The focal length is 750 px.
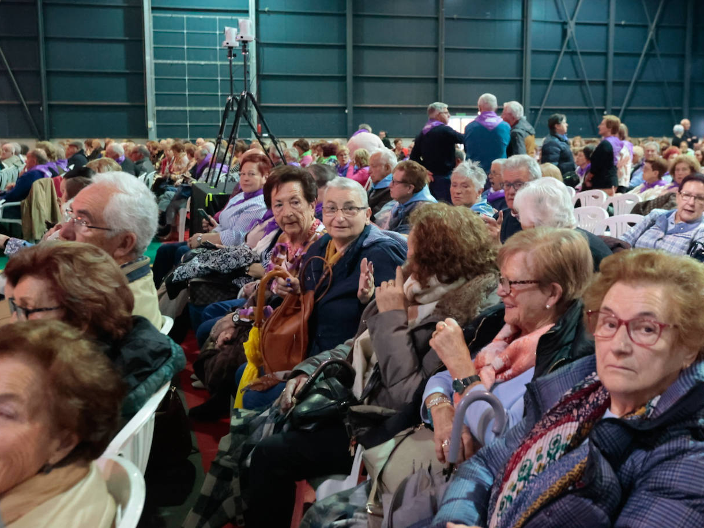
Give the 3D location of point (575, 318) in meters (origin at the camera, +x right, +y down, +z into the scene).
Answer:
(0.55, 0.13, 1.84)

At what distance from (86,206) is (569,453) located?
1.94 m

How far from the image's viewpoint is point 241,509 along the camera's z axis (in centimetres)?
244

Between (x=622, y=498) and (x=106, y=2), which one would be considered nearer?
(x=622, y=498)

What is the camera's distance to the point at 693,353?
1372mm

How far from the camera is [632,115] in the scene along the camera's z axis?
19.4 m

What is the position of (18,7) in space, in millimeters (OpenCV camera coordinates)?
(-7278, -5602, 16535)

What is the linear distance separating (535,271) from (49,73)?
1707cm

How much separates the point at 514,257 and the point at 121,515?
1.15 meters

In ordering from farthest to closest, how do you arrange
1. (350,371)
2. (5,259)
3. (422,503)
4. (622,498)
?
1. (5,259)
2. (350,371)
3. (422,503)
4. (622,498)

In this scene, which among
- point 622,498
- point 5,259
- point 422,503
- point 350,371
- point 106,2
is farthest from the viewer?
point 106,2

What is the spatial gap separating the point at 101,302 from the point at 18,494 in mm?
642

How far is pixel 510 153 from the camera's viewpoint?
7.92 m

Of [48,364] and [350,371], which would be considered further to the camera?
[350,371]

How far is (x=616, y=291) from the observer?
1464 millimetres

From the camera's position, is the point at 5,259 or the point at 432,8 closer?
the point at 5,259

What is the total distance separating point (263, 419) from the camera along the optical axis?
2513mm

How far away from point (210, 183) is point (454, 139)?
2244 mm

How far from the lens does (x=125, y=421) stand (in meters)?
1.83

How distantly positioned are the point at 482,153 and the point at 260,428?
17.2ft

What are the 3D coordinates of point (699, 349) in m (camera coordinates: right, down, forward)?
(0.64, 0.16, 1.37)

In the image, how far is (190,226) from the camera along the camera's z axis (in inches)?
245

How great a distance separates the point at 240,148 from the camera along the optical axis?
10098mm
